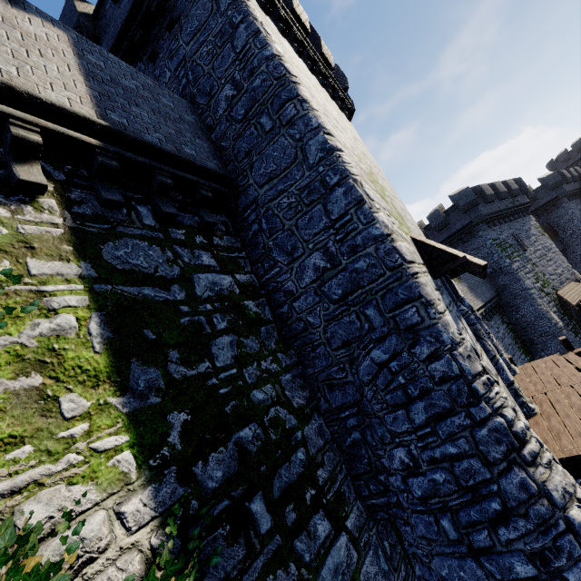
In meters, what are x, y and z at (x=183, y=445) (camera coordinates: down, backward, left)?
(1.94, -3.64, 1.34)

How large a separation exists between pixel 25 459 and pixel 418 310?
17.5 ft

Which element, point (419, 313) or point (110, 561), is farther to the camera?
point (419, 313)

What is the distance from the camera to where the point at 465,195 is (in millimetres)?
25062

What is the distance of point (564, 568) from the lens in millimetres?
3760

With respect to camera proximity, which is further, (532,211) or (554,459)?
(532,211)

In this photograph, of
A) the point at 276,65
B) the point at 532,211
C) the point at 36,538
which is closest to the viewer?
the point at 36,538

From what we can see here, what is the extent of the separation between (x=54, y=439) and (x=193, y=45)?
9.49m

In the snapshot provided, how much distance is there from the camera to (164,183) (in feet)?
17.8

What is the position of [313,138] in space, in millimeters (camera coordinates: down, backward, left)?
(-3159, -6035, -481)

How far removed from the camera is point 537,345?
23.1 m

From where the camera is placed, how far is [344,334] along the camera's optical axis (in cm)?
575

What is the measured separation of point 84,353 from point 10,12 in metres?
5.45

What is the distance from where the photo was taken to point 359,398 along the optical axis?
18.5 feet

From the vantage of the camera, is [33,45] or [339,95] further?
[339,95]

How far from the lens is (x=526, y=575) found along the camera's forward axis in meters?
3.78

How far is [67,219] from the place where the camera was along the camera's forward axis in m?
3.99

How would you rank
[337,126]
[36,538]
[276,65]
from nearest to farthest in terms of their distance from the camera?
[36,538], [276,65], [337,126]

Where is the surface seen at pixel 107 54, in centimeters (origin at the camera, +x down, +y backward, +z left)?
(-475, -586, 369)

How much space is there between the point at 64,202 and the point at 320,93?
8519 mm

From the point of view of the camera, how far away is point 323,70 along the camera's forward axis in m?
12.6

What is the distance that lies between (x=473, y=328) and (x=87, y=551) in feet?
26.5

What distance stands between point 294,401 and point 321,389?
29.2 inches
